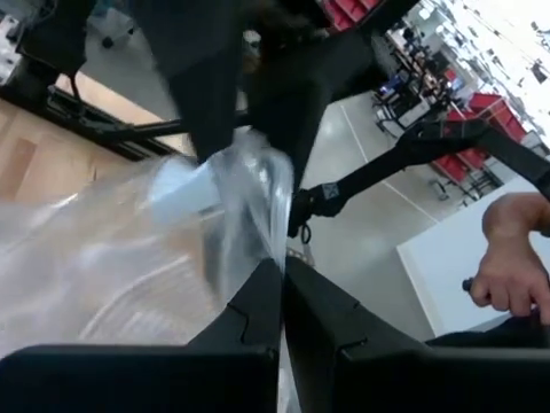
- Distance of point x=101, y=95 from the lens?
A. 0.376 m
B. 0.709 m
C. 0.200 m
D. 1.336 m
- B
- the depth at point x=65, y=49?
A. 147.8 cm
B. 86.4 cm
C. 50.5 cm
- C
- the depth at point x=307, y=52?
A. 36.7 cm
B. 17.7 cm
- B
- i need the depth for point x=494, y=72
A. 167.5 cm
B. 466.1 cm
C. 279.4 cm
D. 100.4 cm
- B
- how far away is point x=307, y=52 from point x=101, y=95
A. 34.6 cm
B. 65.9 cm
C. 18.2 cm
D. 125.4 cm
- B
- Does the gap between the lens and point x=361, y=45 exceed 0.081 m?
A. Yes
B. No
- A
